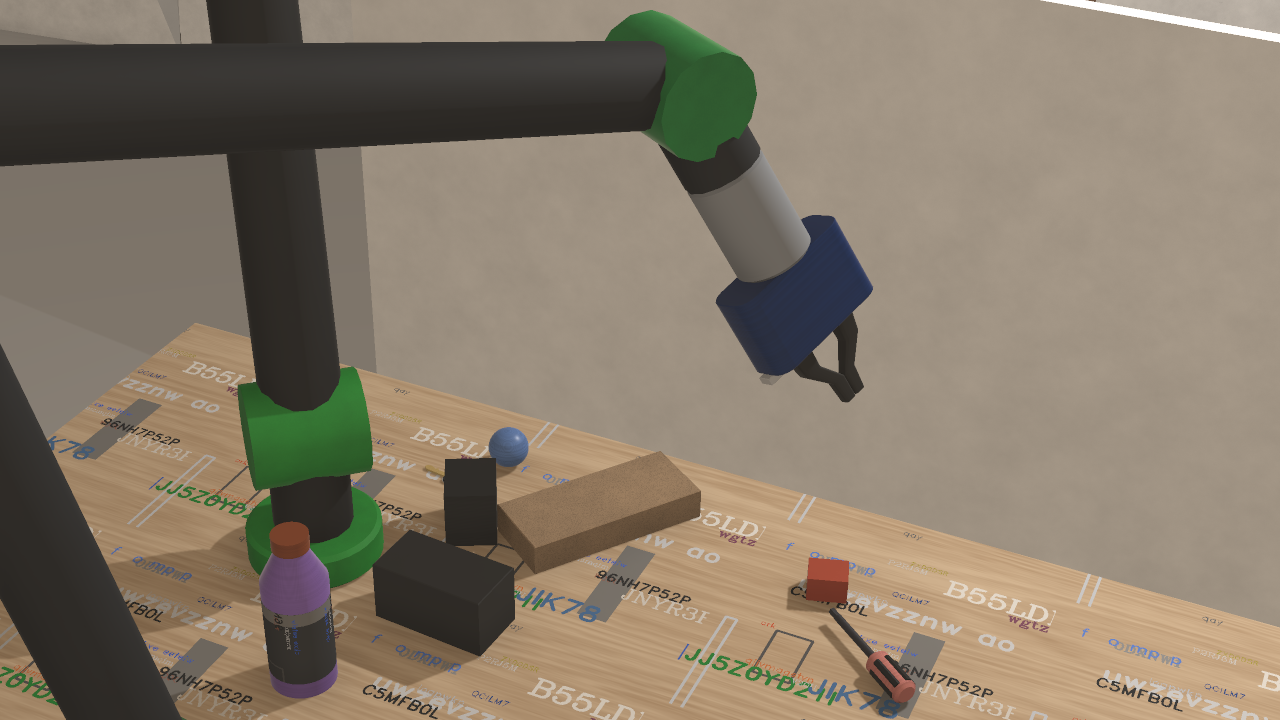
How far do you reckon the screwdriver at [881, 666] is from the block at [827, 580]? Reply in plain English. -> A straight line from the screwdriver at [881, 666] to the block at [827, 580] would be 0.11 metres long.
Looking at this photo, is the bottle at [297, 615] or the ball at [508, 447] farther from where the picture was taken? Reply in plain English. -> Checking the bottle at [297, 615] against the ball at [508, 447], the farther from the camera turns out to be the ball.
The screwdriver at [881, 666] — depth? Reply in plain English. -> Relative to the camera, the screwdriver at [881, 666] sits at a depth of 1.49 metres.
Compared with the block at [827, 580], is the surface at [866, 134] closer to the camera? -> No
